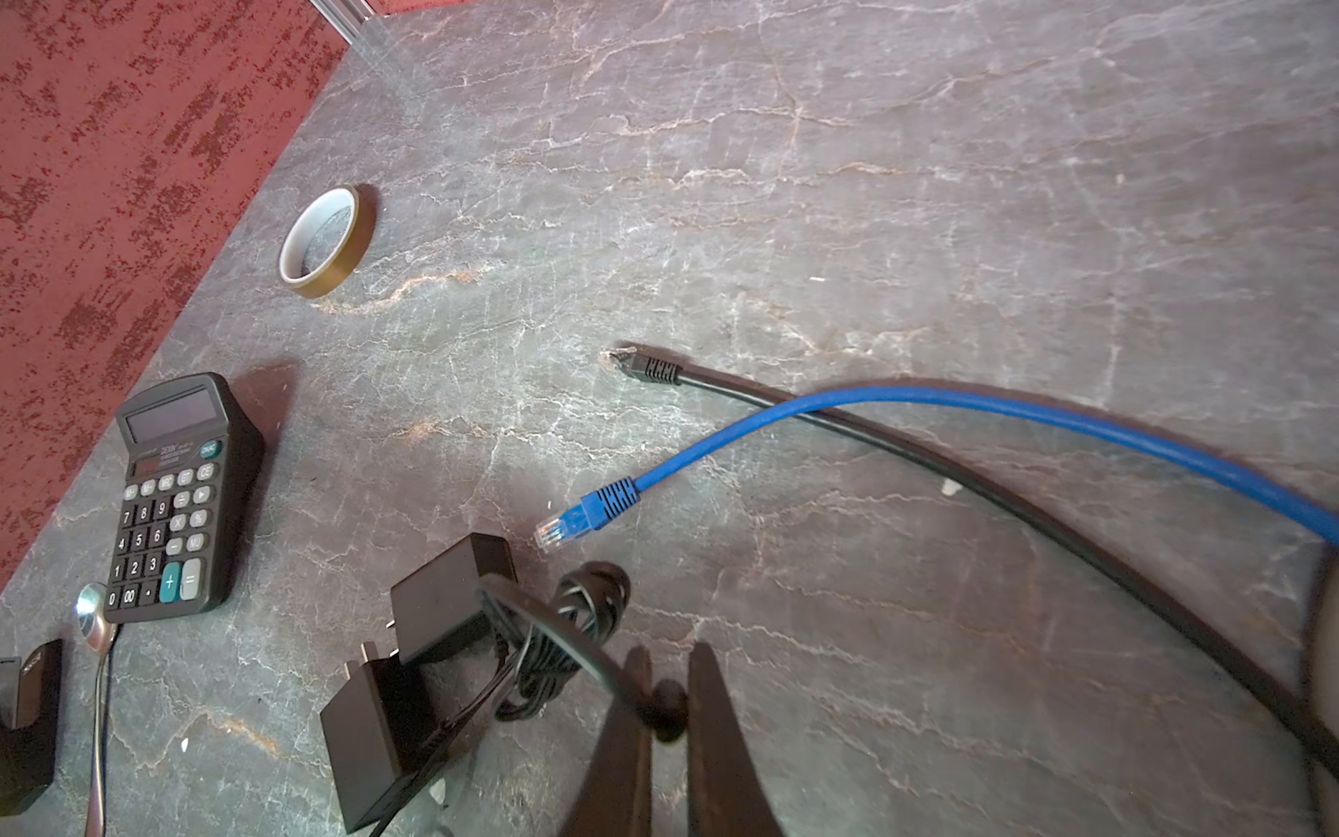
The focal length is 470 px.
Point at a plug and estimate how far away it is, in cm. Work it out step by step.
Location: (379, 719)
Edges: (326, 745), (434, 720)
Span in pixels = √((434 - 326)² + (745 - 720)²) = 111 px
True span ≈ 4.5 cm
Depth = focal length · true span / span in pixels = 470 · 4.5 / 111 = 19.1 cm
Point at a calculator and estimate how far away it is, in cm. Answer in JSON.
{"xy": [188, 431], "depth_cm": 32.6}
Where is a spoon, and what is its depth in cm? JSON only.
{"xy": [104, 632], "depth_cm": 32.6}
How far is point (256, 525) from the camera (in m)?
0.311
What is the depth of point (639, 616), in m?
0.196
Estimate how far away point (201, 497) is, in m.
0.305
